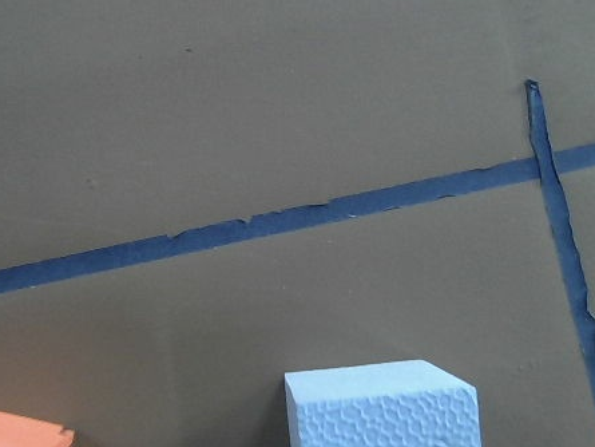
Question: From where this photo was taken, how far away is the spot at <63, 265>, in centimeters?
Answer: 25.5 centimeters

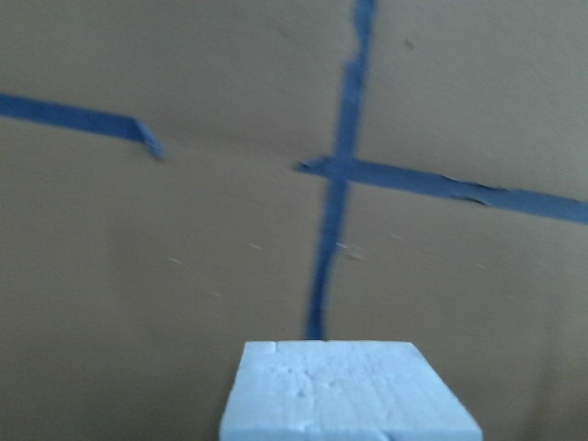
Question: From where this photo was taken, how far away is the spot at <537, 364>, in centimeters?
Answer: 18.8 centimeters

